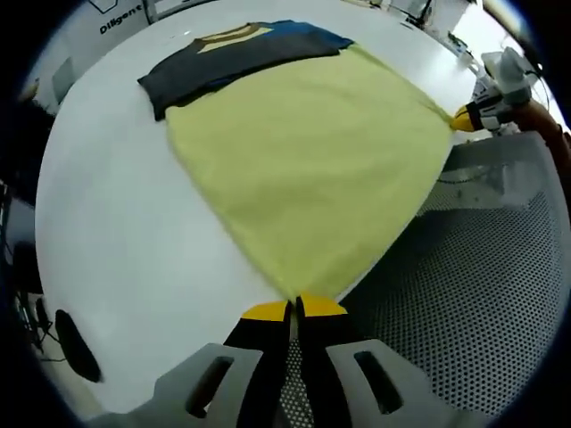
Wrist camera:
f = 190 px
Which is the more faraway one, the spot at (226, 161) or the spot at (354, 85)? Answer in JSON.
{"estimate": "spot at (354, 85)"}

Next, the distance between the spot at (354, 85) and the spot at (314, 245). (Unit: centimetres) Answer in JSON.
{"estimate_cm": 20.4}

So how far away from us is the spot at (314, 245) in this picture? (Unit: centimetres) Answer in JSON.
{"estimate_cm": 13.4}

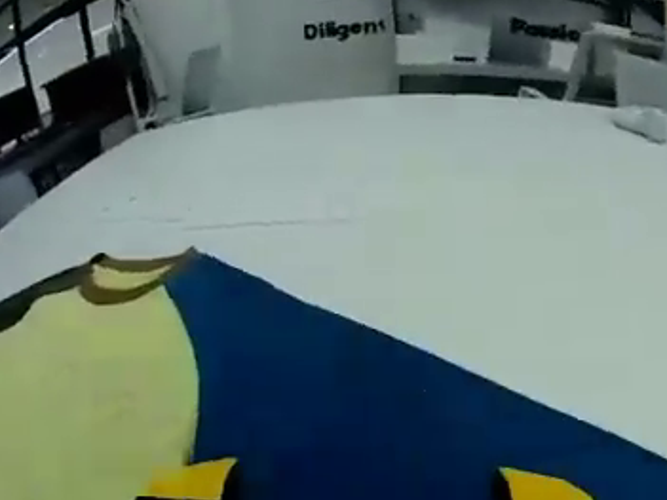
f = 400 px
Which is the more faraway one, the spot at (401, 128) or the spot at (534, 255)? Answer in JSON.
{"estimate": "spot at (401, 128)"}

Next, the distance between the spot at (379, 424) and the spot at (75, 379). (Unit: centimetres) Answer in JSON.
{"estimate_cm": 16.6}

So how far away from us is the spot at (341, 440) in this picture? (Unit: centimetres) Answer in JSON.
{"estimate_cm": 15.9}

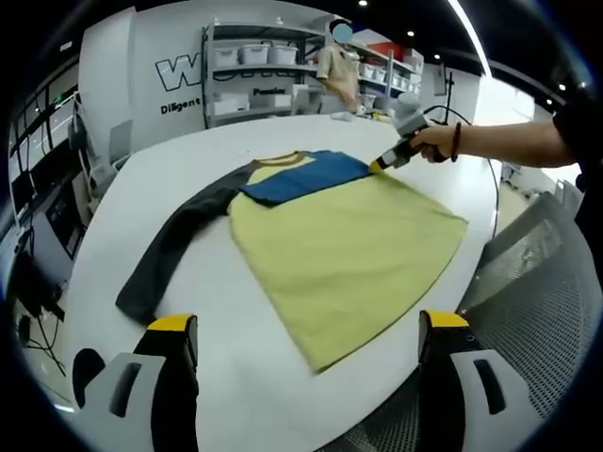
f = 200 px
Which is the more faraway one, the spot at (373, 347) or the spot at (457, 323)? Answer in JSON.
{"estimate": "spot at (373, 347)"}

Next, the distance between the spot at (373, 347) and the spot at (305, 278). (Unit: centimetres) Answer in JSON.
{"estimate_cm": 10.1}

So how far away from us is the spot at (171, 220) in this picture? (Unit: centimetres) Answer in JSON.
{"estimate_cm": 23.8}

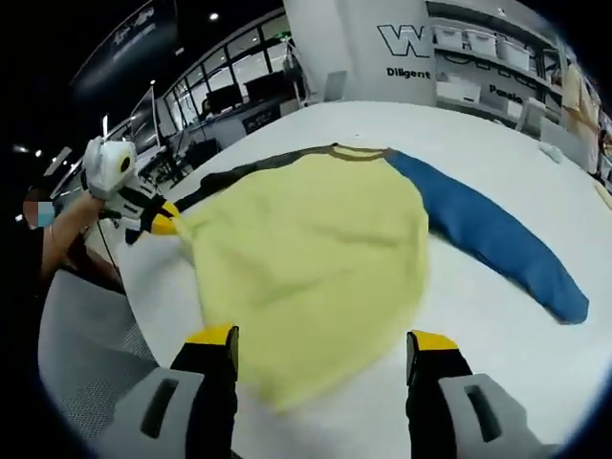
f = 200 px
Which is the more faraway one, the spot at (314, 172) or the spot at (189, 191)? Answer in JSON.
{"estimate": "spot at (189, 191)"}

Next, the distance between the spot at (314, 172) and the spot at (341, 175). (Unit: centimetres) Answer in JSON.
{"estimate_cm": 5.3}

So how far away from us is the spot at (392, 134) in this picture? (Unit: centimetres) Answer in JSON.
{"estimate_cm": 44.3}

